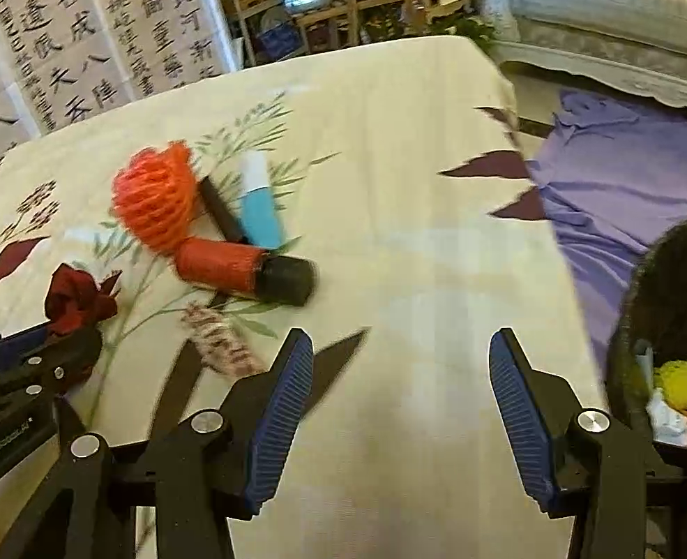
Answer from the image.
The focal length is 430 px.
The segment joining the purple cloth at 645,181 and the grey sofa at 680,13 has a length of 0.639 m.
The range from the camera to pixel 486,13 is 1.441 m.
In this image, the depth of the purple cloth at 645,181 is roughly 1.003 m.
Of pixel 558,315 and pixel 201,44, the one with the larger depth is pixel 201,44.
Relative to the camera, pixel 605,123 sits at a depth of 1.218 m.
The range from the camera to the grey sofa at 680,13 is 0.880 m.
